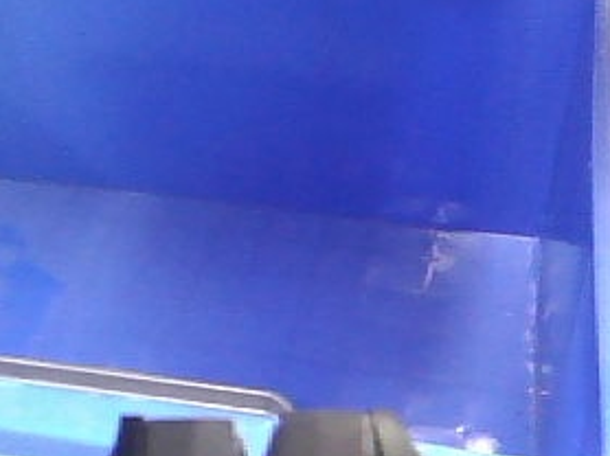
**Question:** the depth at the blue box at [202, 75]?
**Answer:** Approximately 584 mm.

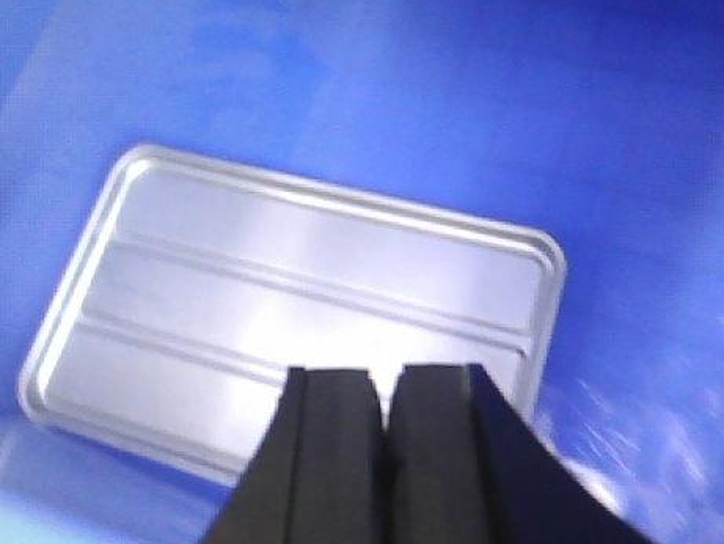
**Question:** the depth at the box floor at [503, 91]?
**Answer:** Approximately 376 mm.

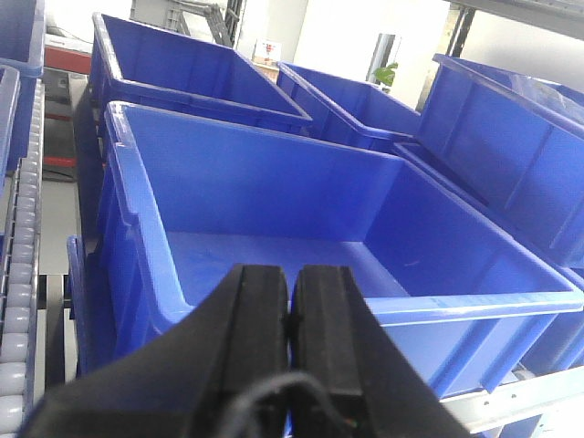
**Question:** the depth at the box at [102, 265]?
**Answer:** Approximately 510 mm.

